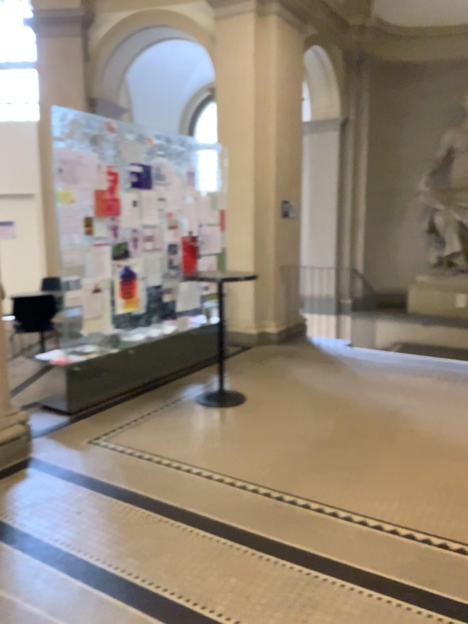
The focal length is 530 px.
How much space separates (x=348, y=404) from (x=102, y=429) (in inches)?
79.7

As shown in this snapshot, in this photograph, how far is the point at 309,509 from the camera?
284 cm

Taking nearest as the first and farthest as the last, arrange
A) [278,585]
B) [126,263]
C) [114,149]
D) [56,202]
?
[278,585]
[56,202]
[114,149]
[126,263]

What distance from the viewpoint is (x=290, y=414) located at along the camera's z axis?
4266 mm

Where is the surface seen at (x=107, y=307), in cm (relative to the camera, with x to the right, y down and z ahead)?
(-111, -3, 456)

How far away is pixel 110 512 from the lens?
111 inches

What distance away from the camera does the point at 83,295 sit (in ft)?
13.9

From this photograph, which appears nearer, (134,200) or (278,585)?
(278,585)

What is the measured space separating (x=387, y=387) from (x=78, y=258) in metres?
2.96

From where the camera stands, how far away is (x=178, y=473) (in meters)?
3.25

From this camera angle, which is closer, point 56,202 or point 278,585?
point 278,585

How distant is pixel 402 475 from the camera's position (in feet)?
10.5

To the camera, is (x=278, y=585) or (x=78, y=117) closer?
(x=278, y=585)

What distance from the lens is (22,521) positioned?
2.73 m

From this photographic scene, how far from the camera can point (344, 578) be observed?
2.29 meters

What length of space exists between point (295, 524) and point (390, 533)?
18.6 inches

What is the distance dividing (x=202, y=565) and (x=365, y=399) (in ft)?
8.38

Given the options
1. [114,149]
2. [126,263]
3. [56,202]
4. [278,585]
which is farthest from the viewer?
[126,263]

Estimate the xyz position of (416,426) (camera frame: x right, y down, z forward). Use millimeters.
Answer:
(1366, 874, 3947)

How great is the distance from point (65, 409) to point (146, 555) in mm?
2044

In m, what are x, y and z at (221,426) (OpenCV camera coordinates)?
(-0.10, 0.89, 4.02)

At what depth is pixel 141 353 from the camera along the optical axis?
4930 millimetres

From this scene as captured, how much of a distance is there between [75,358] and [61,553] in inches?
80.4
